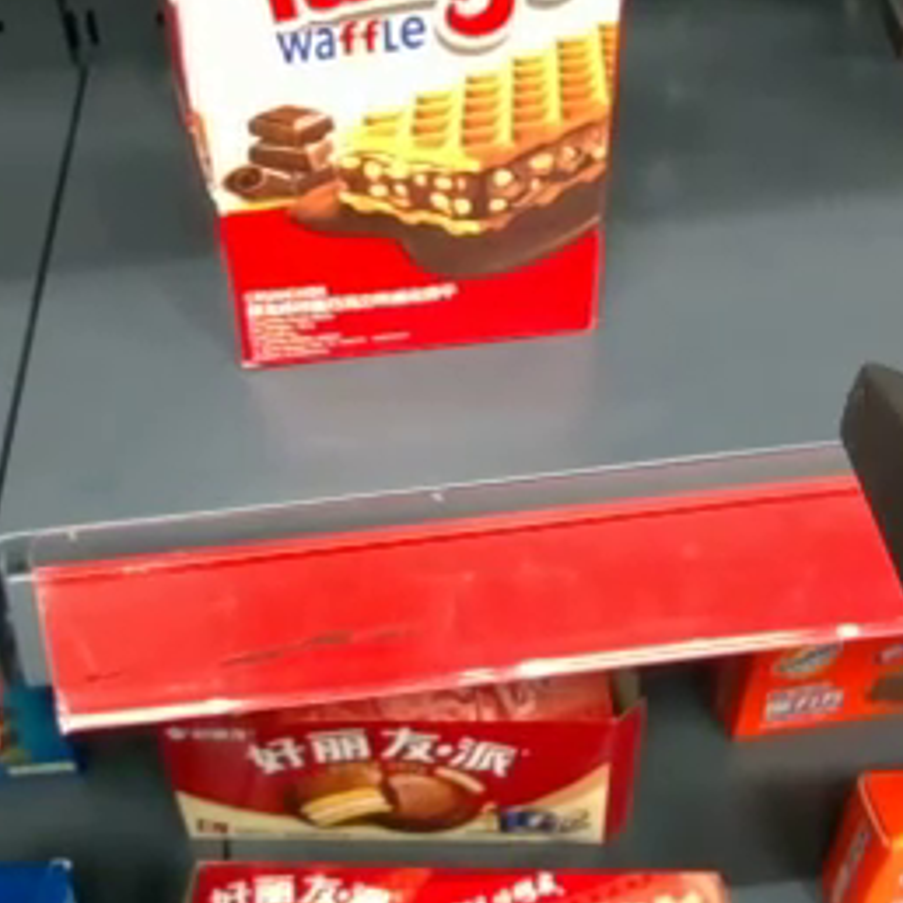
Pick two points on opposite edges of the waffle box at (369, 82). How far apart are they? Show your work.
Actual size ≈ 10.6 cm
Edges: (180, 82), (614, 82)
Size in pixels = 614 − 180 = 434 px
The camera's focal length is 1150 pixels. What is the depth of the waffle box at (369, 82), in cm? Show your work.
Depth = focal length × actual size / size in pixels = 1150 × 10.6 / 434 = 28.1 cm
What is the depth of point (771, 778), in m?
0.645
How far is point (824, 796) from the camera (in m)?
0.635
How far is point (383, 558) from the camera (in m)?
0.265
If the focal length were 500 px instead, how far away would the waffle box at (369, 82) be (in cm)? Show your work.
Depth = focal length × actual size / size in pixels = 500 × 10.6 / 434 = 12.2 cm
